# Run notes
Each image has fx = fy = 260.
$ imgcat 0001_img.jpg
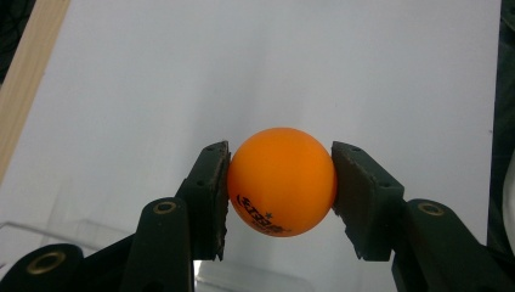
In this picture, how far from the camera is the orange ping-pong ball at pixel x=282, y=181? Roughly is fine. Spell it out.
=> Seven centimetres.
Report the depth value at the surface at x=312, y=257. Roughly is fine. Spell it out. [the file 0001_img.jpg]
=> Twenty-three centimetres.
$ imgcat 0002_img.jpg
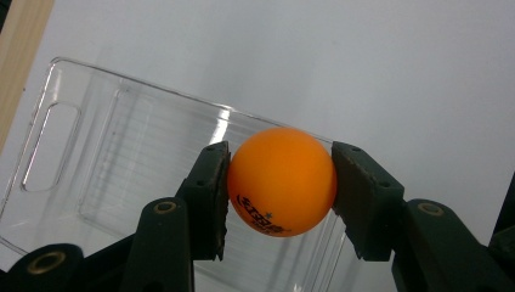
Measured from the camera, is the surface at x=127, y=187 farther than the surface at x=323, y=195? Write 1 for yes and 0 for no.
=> 1
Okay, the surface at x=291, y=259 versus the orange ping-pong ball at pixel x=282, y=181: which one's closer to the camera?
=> The orange ping-pong ball at pixel x=282, y=181.
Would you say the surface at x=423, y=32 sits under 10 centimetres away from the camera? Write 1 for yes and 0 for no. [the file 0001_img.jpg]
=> 0
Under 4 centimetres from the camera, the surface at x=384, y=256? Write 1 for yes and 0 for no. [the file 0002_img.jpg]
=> 0
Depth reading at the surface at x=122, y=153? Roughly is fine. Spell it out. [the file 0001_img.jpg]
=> Thirty centimetres.
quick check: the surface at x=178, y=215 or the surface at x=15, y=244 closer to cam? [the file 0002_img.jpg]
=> The surface at x=178, y=215.
